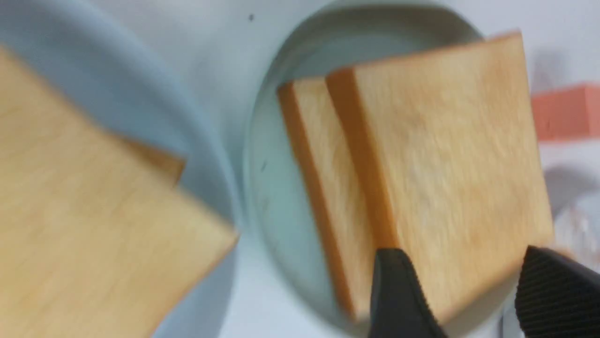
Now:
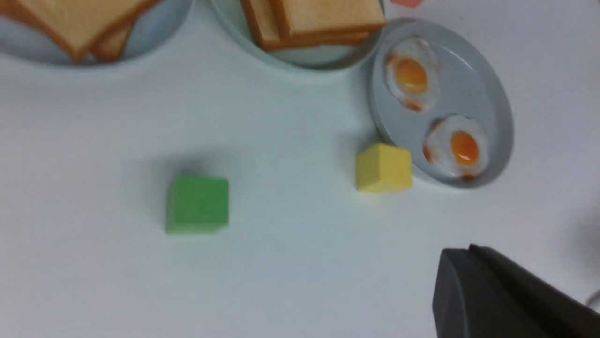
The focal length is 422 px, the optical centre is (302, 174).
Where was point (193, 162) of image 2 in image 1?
out of view
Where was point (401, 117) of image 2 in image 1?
out of view
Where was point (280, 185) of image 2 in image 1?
out of view
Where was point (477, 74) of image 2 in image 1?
out of view
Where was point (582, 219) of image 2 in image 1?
out of view
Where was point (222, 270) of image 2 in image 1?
out of view
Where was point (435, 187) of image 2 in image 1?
out of view
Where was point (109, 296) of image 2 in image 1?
out of view
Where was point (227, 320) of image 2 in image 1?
out of view
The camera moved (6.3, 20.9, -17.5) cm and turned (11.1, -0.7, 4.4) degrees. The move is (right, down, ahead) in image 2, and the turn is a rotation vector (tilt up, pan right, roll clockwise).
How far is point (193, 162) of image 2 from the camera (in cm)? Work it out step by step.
Same point in image 1: out of view, so can't triangulate
Estimated depth ~ 31.5 cm
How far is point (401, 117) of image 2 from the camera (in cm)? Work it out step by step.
Same point in image 1: out of view, so can't triangulate
Estimated depth ~ 41.9 cm
